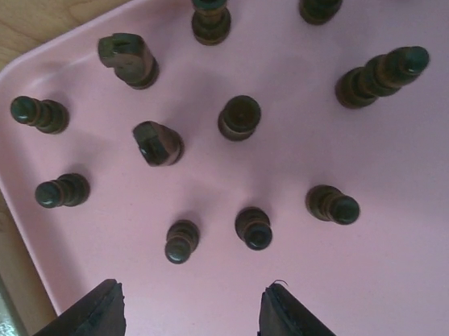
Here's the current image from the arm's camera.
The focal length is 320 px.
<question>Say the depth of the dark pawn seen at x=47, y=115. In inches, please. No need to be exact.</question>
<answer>5in</answer>
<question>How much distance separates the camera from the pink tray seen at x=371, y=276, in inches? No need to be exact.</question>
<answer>6in</answer>
